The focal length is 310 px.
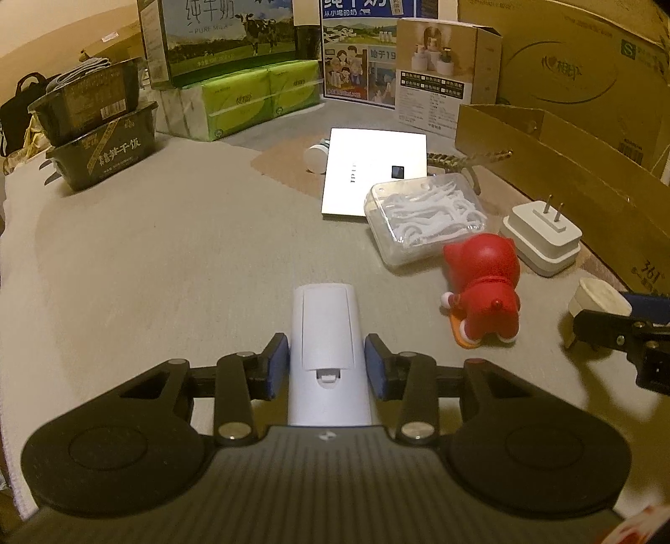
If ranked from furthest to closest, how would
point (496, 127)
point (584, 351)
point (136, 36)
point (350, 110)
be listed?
point (136, 36)
point (350, 110)
point (496, 127)
point (584, 351)

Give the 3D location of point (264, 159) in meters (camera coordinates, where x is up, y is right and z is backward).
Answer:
(0.131, -0.077, -0.365)

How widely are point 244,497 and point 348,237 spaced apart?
0.702 feet

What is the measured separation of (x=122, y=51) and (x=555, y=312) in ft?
4.77

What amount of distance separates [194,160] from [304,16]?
0.44 metres

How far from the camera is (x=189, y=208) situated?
0.949 feet

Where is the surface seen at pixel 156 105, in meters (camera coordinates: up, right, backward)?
(0.262, -0.279, -0.407)

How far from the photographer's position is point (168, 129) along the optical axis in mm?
493

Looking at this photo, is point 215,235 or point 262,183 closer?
point 215,235

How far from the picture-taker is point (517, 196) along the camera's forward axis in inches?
11.45

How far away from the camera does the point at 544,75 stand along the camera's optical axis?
0.35 m

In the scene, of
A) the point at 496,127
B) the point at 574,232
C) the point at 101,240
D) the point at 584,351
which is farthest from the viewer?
the point at 496,127

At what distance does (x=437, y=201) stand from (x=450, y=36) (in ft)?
1.00

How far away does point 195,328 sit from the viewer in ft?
0.59

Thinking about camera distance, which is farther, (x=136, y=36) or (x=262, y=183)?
(x=136, y=36)

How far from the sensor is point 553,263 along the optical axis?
190 mm

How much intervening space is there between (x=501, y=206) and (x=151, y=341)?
32.3cm

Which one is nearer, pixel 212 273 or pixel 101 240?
pixel 212 273

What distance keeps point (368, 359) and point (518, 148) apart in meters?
0.29

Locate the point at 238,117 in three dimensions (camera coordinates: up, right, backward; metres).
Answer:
(0.235, -0.140, -0.443)

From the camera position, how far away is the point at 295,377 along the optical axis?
131 mm

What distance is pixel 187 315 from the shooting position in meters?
0.19

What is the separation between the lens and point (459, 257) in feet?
0.58
